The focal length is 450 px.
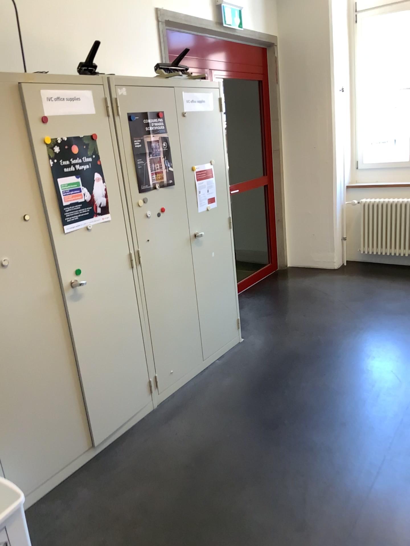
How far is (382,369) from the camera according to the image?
293cm

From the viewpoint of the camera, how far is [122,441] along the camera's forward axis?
2.46 metres

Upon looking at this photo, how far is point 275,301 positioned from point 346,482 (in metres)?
2.37

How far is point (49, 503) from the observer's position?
208cm

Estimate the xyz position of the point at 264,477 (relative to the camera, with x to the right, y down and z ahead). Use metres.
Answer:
(0.28, 0.98, 2.11)

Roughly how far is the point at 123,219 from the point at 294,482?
1.55 m

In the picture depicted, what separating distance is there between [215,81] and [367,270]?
2827 mm

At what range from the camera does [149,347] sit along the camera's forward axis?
8.95 feet

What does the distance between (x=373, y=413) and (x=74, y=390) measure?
161 centimetres

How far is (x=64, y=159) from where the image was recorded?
2.09m

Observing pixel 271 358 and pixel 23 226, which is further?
pixel 271 358

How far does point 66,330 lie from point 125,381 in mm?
561

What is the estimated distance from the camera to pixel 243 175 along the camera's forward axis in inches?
191

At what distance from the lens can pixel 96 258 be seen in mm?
2318

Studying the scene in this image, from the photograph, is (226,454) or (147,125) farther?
(147,125)

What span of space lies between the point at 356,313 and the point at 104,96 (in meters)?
2.70

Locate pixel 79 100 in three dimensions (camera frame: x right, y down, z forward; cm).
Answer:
(-59, -79, 213)

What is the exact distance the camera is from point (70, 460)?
2303mm

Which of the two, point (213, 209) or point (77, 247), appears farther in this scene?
point (213, 209)

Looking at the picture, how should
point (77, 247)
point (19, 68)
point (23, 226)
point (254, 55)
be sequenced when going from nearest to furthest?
point (23, 226), point (77, 247), point (19, 68), point (254, 55)

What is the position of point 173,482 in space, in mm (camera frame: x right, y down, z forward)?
(-148, 1022, 2145)

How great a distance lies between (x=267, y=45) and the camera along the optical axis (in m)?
4.47

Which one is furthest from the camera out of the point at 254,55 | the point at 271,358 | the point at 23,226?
the point at 254,55
